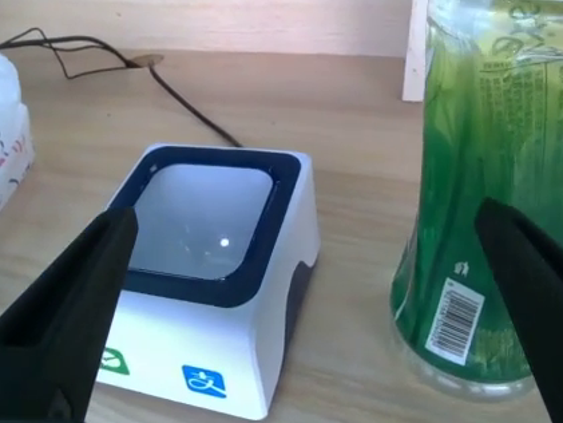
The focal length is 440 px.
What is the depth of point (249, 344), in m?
0.156
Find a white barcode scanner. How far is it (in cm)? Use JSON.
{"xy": [219, 275], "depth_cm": 18.0}
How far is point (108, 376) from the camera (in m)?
0.193
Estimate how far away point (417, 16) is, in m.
0.346
